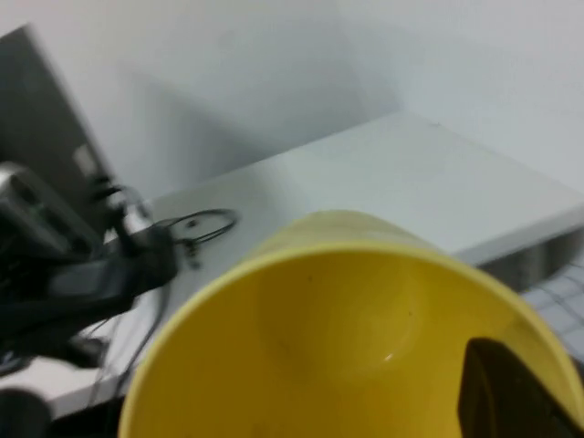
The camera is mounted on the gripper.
How far is the spot at 179,143 from where the picture was taken, in cm? Format: JSON
=> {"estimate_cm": 115.0}
Is the spot at 389,112 more than 58 cm from where the picture was taken? Format: JSON
=> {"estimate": true}
What distance separates the spot at 389,112 from the spot at 179,143, in cm? Format: JSON
=> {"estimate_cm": 44.3}
For my depth test, please say which of the spot at 513,195 and the spot at 350,47 is the farther object. Format: JSON
=> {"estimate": "spot at 350,47"}
distance the spot at 88,99 and the spot at 513,195
(Unit: cm) Format: JSON
=> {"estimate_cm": 77.9}
Taking depth into account, what's the distance between the spot at 350,47 and the spot at 315,38, in cm? Format: JSON
=> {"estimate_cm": 8.1}
Distance of the spot at 222,59 from the lens, in cm? Format: JSON
=> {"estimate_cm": 109.3}
